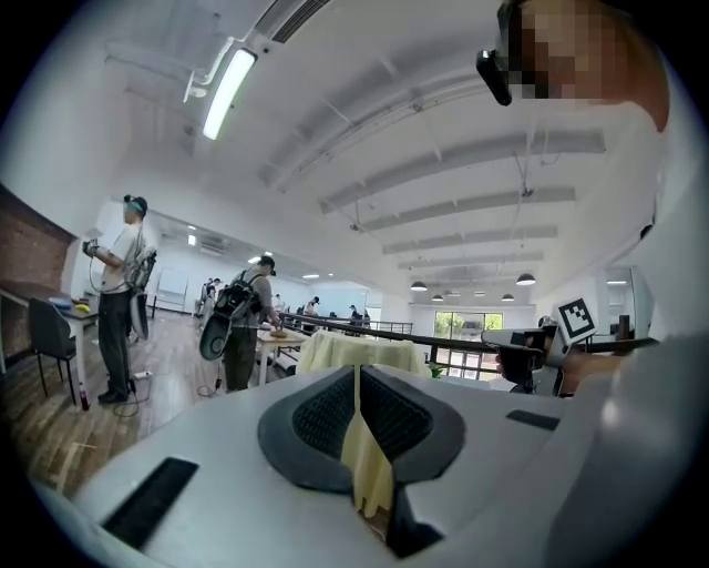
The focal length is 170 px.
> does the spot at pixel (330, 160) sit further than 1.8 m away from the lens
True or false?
True
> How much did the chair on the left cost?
The photo can't tell.
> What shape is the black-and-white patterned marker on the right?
It is square.
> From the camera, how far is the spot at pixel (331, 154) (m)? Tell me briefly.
I'd estimate 2.18 m.
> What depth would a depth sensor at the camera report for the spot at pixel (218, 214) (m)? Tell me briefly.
Its depth is about 2.30 m.
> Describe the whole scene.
A wide fisheye view shows a bright indoor space with white walls, a white ceiling with beams and a wooden floor. Several people wearing caps and backpack-like gear stand at tables, and a dark gripper is in the foreground. Pale yellow fabric lies just beyond the gripper, and windows let in daylight in the distance.
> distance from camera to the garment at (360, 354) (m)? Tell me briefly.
About 0.41 m.
